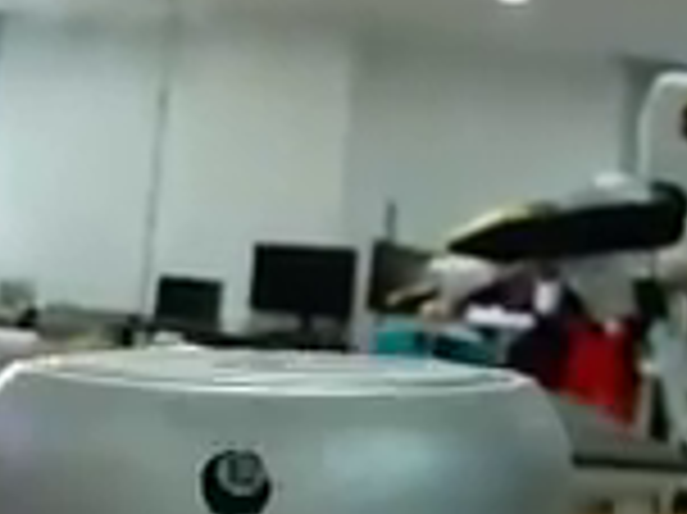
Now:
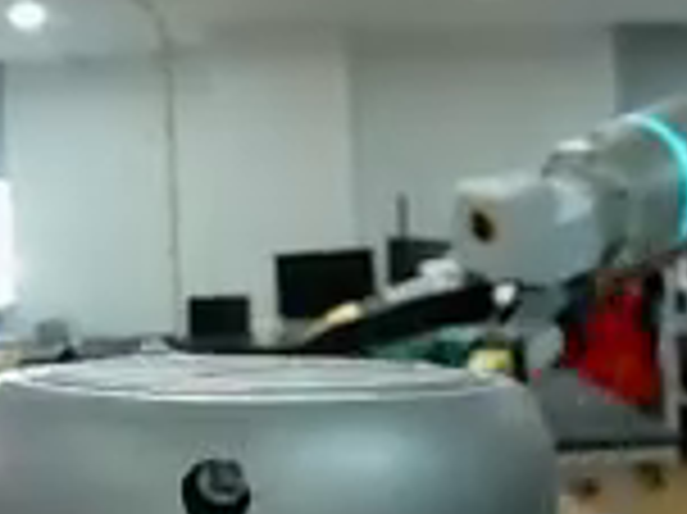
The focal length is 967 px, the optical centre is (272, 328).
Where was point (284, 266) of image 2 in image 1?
[263, 255]
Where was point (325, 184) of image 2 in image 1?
[315, 178]
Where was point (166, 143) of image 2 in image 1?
[158, 116]
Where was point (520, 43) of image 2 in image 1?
[531, 63]
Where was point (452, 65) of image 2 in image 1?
[458, 77]
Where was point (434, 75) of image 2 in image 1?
[442, 85]
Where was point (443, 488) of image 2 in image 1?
moved
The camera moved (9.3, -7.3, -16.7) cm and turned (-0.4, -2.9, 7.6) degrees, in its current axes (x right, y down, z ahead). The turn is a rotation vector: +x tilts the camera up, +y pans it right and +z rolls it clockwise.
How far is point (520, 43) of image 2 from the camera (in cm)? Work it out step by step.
Match in image 1: (531, 63)
Lens distortion: too large to triangulate
Depth by eye ≈ 516.3 cm
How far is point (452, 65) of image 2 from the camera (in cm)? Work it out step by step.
Match in image 1: (458, 77)
Lens distortion: too large to triangulate
Depth by eye ≈ 518.6 cm
